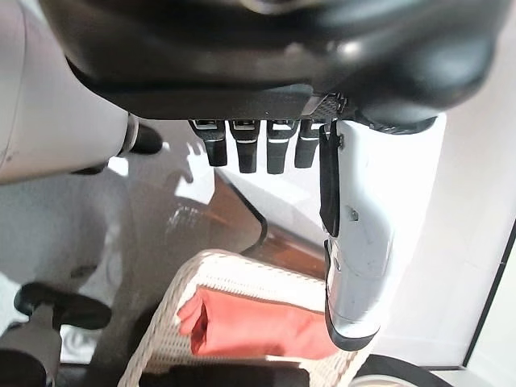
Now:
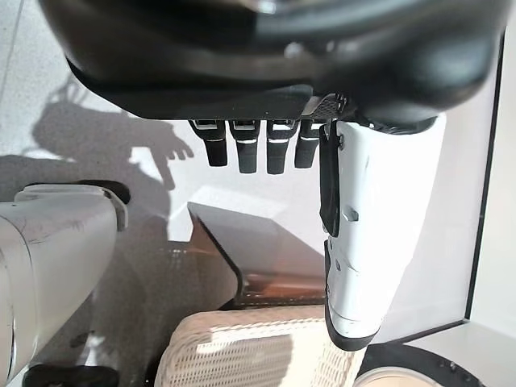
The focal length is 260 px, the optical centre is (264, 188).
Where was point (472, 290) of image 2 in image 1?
[476, 339]
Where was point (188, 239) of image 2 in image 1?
[207, 202]
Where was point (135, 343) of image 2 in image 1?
[131, 290]
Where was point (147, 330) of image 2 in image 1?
[147, 281]
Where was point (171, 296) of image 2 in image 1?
[177, 253]
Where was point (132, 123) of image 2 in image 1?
hidden
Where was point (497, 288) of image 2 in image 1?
[503, 341]
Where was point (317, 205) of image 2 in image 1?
hidden
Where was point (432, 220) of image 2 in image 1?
[450, 253]
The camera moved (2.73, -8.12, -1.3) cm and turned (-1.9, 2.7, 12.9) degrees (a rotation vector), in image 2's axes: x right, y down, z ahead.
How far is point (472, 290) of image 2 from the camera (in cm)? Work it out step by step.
Match in image 1: (476, 339)
Lens distortion: small
Corrected for the turn = (476, 339) rotated by (1.9, -2.7, -12.9) degrees = (479, 276)
Disparity in y = 276 − 290 = -14 px
Pixels from centre = 276 − 188 = 88 px
Depth = (focal length × move down − pixels from centre × move ahead) / disparity = (260 × (-8.12) − 88 × (-1.3)) / (-14) = (-2111.2 − (-114.4)) / (-14) = -1996.8 / (-14) = 142.6 cm
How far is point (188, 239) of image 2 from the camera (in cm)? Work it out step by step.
Match in image 1: (207, 202)
Lens distortion: small
Corrected for the turn = (207, 202) rotated by (1.9, -2.7, -12.9) degrees = (198, 207)
Disparity in y = 207 − 239 = -32 px
Pixels from centre = 207 − 188 = 19 px
Depth = (focal length × move down − pixels from centre × move ahead) / disparity = (260 × (-8.12) − 19 × (-1.3)) / (-32) = (-2111.2 − (-24.7)) / (-32) = -2086.5 / (-32) = 65.2 cm
